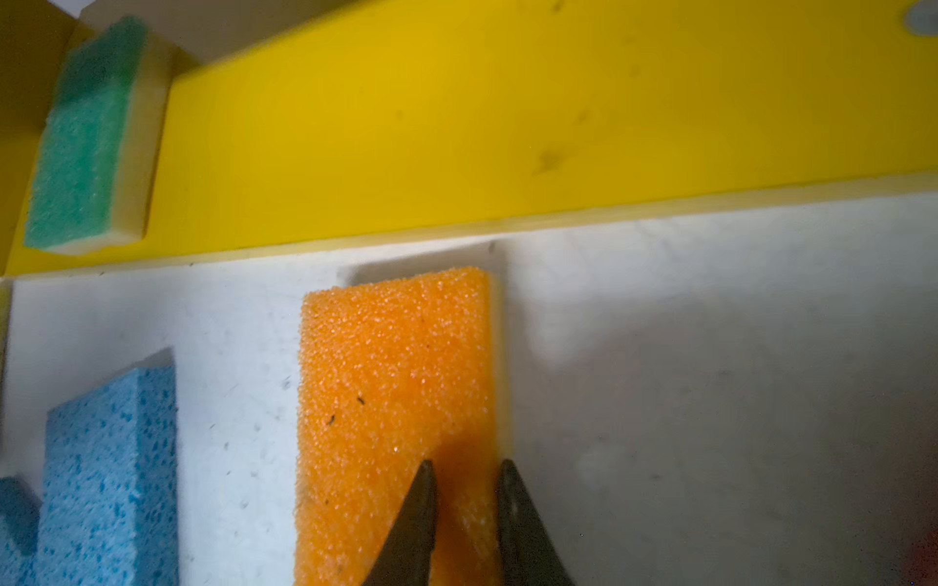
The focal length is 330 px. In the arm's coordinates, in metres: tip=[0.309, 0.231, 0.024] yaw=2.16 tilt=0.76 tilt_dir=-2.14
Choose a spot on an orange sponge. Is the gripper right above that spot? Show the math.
Orange sponge: pixel (396, 386)
Going straight down, the gripper lands at: (464, 476)
Offset right in the picture ≈ -0.020 m
Offset up in the picture ≈ 0.023 m
Picture right, in the arm's axes = (cos(yaw), sin(yaw)) = (cos(2.16), sin(2.16)) = (-0.556, 0.831)
Picture up, in the arm's axes = (-sin(yaw), cos(yaw)) = (-0.831, -0.556)
Move = offset right * picture right + offset up * picture up = -0.020 * (-0.556, 0.831) + 0.023 * (-0.831, -0.556) = (-0.008, -0.029) m
Goal = tip + move = (0.309, 0.231) + (-0.008, -0.029) = (0.301, 0.202) m
Length of the move = sqrt((-0.008)^2 + (-0.029)^2) = 0.030 m
Lined up (within 0.02 m)? 0.030 >= 0.02, so no
